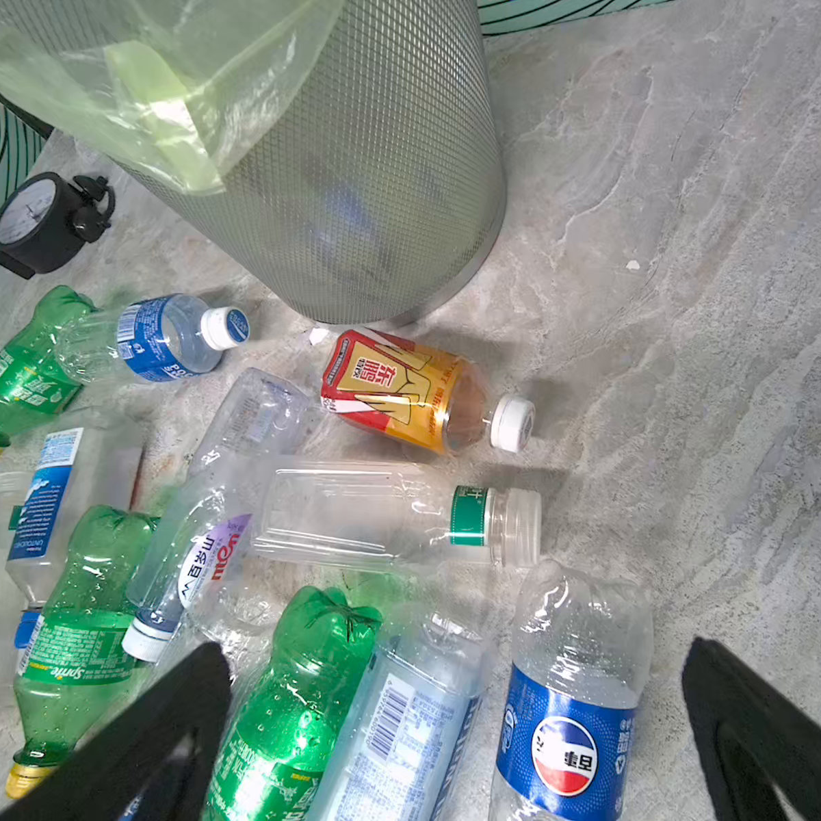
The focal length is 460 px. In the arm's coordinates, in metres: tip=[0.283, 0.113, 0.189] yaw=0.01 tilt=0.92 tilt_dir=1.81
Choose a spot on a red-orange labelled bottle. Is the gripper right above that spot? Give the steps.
Red-orange labelled bottle: pixel (412, 391)
Going straight down, the gripper lands at: (528, 641)
Offset right in the picture ≈ -0.059 m
Offset up in the picture ≈ 0.125 m
Picture right, in the arm's axes = (cos(yaw), sin(yaw)) = (cos(0.01), sin(0.01)) = (1.000, 0.010)
Picture up, in the arm's axes = (-sin(yaw), cos(yaw)) = (-0.010, 1.000)
Move = offset right * picture right + offset up * picture up = -0.059 * (1.000, 0.010) + 0.125 * (-0.010, 1.000) = (-0.060, 0.124) m
Target = tip + move = (0.283, 0.113) + (-0.060, 0.124) = (0.223, 0.237) m
Distance to move = sqrt((-0.060)^2 + 0.124^2) = 0.138 m
Lined up (within 0.02 m)? 0.138 >= 0.02, so no
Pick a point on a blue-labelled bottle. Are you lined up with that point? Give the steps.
Blue-labelled bottle: pixel (567, 710)
Going straight down, the gripper lands at: (528, 641)
Offset right in the picture ≈ 0.015 m
Offset up in the picture ≈ -0.023 m
Picture right, in the arm's axes = (cos(yaw), sin(yaw)) = (cos(0.01), sin(0.01)) = (1.000, 0.010)
Picture up, in the arm's axes = (-sin(yaw), cos(yaw)) = (-0.010, 1.000)
Move = offset right * picture right + offset up * picture up = 0.015 * (1.000, 0.010) + (-0.023) * (-0.010, 1.000) = (0.015, -0.023) m
Target = tip + move = (0.283, 0.113) + (0.015, -0.023) = (0.298, 0.090) m
Distance to move = sqrt(0.015^2 + (-0.023)^2) = 0.027 m
Lined up (within 0.02 m)? 0.027 >= 0.02, so no
